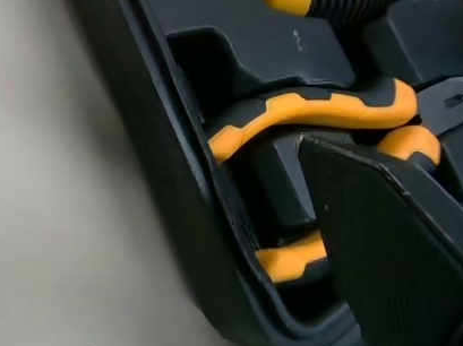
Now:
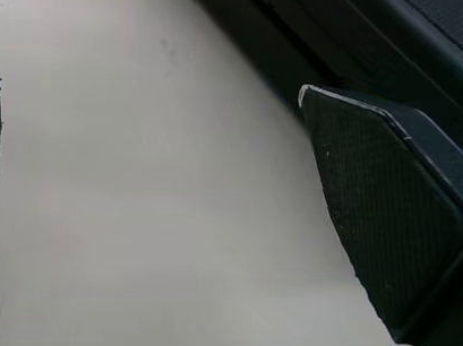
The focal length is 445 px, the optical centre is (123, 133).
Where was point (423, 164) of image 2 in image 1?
on the gripper
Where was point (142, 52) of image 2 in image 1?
[61, 283]
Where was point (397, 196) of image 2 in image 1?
on the gripper
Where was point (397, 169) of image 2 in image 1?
on the gripper
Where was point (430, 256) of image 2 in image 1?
on the gripper
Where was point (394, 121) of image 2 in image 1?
on the gripper
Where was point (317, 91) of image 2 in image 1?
on the gripper
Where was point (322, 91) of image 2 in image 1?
on the gripper
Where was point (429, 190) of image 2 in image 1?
on the gripper
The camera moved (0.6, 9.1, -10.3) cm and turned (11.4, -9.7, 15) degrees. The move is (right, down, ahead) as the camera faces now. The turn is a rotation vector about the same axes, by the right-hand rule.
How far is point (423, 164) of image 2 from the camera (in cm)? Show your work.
Same point in image 1: it moves with the camera, so can't triangulate
Estimated depth: about 6.2 cm
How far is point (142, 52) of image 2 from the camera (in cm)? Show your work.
Same point in image 1: (61, 283)
Lens distortion: small
With the camera's turn undone = (61, 283) rotated by (-11.4, 9.7, -15) degrees = (191, 391)
Disparity in y = 391 - 52 = 339 px
Pixels from centre = 391 - 133 = 258 px
Depth = (focal length * move down - pixels from centre * move ahead) / disparity = (445 * 9.1 - 258 * (-10.3)) / 339 = (4049.5 - (-2657.4)) / 339 = 6706.9 / 339 = 19.8 cm
